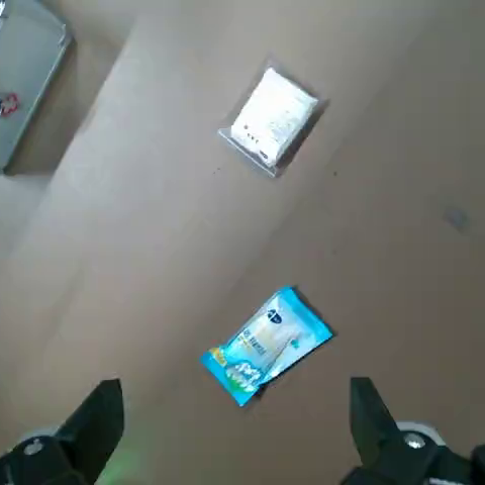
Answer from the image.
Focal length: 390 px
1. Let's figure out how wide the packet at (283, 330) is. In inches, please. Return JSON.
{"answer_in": 3.4}
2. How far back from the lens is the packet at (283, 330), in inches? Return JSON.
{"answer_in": 21.5}
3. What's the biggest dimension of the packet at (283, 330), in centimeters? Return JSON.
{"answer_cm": 17.1}
